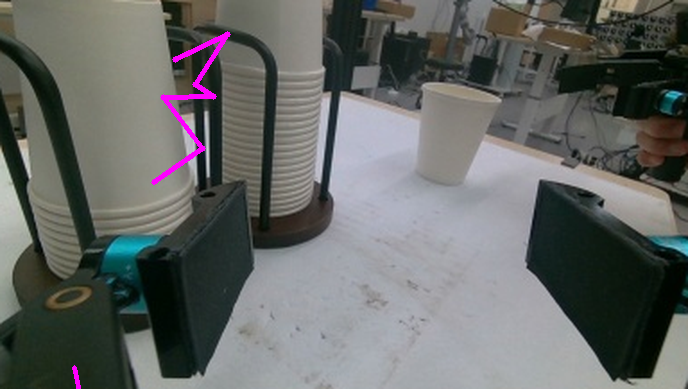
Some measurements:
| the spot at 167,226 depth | 20.4 cm |
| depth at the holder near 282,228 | 26.8 cm |
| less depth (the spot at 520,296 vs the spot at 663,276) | The spot at 663,276 |
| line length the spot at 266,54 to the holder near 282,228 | 11.4 cm |
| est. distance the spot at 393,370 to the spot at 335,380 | 2.9 cm |
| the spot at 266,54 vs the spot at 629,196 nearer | The spot at 266,54 |
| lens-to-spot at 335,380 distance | 17.9 cm |
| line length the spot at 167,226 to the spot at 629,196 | 49.9 cm |
